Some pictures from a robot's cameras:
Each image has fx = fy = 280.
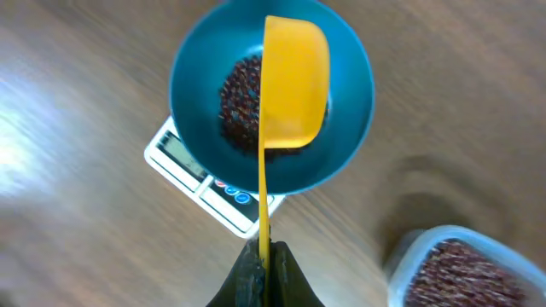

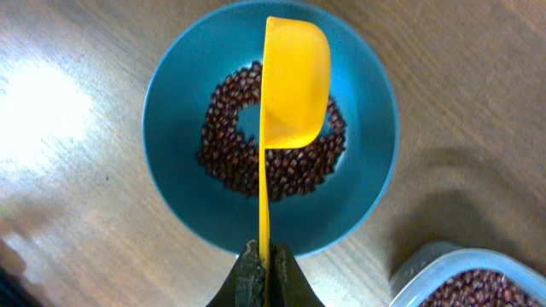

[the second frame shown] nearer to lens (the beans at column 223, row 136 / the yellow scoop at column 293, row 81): yellow scoop
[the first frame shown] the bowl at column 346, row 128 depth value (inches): 9.9
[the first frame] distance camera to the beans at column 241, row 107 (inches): 11.3
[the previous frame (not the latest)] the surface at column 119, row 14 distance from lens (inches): 12.9
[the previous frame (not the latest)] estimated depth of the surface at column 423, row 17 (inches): 13.2
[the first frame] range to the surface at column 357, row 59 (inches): 9.2
